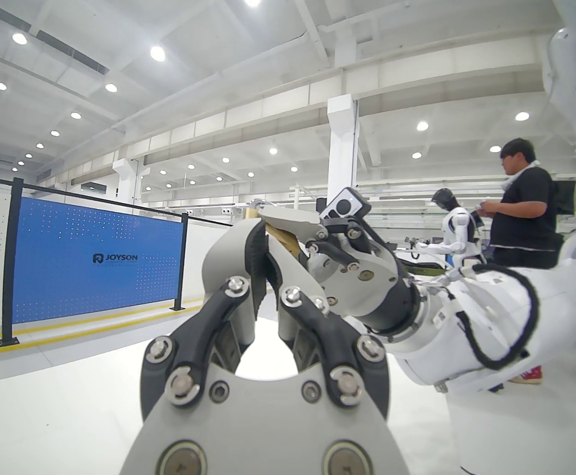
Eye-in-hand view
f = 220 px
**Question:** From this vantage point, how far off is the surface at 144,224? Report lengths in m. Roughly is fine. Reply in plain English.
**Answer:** That's 2.1 m.

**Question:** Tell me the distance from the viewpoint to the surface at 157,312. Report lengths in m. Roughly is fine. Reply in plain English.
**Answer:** Roughly 2.2 m from the viewpoint.

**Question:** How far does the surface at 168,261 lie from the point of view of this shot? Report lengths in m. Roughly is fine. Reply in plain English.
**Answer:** 2.4 m from the camera.

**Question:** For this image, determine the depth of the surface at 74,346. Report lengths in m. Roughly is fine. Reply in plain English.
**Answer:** 1.3 m.

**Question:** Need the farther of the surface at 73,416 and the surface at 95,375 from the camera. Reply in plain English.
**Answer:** My answer is the surface at 95,375.

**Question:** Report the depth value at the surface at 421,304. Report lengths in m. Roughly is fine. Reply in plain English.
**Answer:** The depth is 0.2 m.

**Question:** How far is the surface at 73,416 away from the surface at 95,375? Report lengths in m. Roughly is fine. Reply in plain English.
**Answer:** 0.1 m or so.

